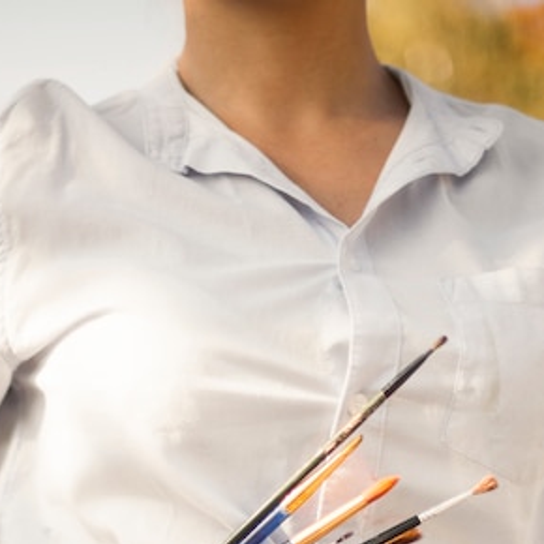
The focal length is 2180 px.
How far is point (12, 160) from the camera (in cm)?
120.2
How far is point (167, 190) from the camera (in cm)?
119.7
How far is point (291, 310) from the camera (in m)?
1.16
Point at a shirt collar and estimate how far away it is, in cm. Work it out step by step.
Pixel: (233, 154)
Opposite edges: (147, 136), (496, 139)
Apparent size = √((496 - 147)² + (139 - 136)²) = 349 px
Actual size ≈ 19.7 cm
Distance from the camera = focal length × actual size / apparent size = 2180 × 19.7 / 349 = 123.1 cm
